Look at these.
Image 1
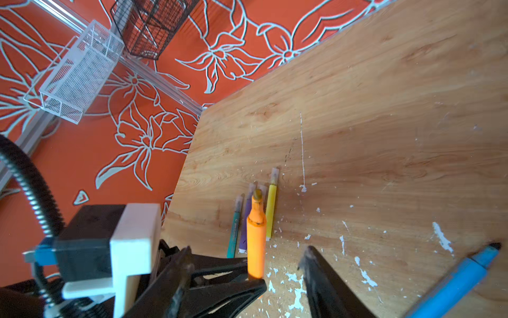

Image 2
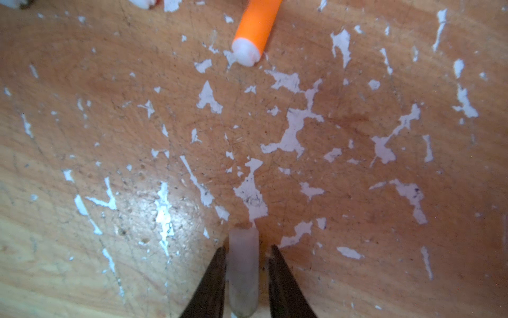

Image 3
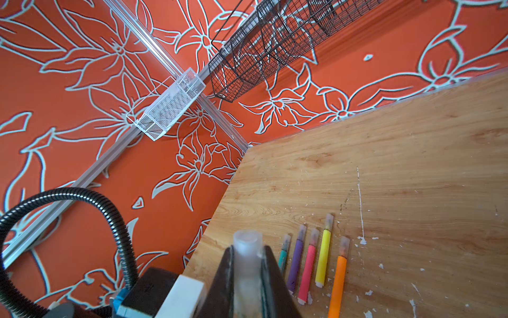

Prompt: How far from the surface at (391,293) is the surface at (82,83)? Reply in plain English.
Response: The surface at (82,83) and the surface at (391,293) sit about 91.0 centimetres from each other.

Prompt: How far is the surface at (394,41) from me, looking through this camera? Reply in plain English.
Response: The distance from the camera to the surface at (394,41) is 42.3 centimetres.

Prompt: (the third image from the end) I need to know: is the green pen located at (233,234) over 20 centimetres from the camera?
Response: Yes.

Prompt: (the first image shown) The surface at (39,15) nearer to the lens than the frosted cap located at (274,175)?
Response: No.

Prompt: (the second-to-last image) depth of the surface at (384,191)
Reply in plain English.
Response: The estimated depth of the surface at (384,191) from the camera is 10.2 centimetres.

